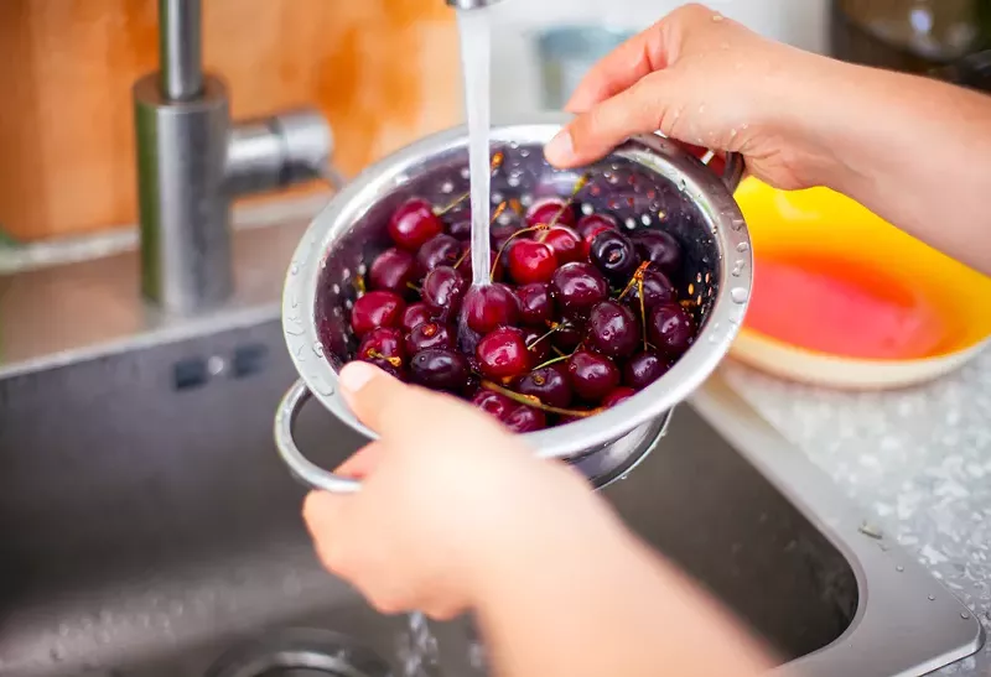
The cherry near <577, 288> sits 63.7 centimetres from the camera.
The camera sees the pile of cherry near <527, 314> at a depth of 64.2 centimetres.
A straight line from the pile of cherry near <527, 314> to the cherry near <577, 288> would be 2.3 centimetres long.
From the camera's viewpoint, the farther of the metal colander and pixel <223, 452> is pixel <223, 452>.
